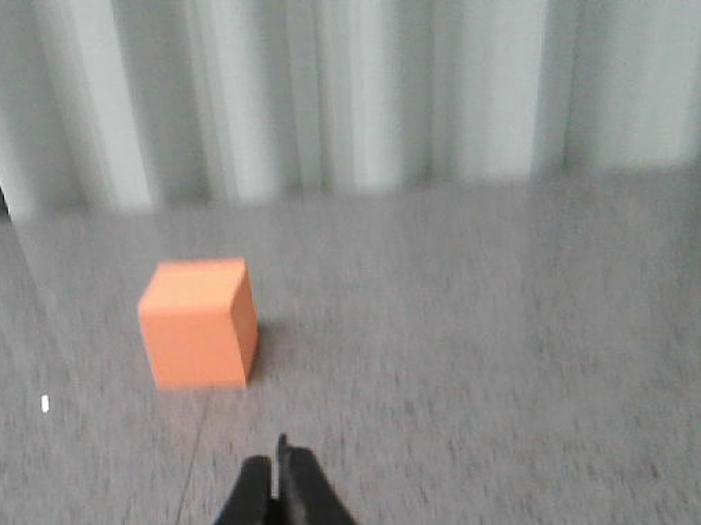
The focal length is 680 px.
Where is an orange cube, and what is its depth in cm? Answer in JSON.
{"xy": [196, 305], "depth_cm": 41.4}
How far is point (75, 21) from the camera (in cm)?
64.6
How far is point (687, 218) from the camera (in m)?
0.562
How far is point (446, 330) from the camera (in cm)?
46.5
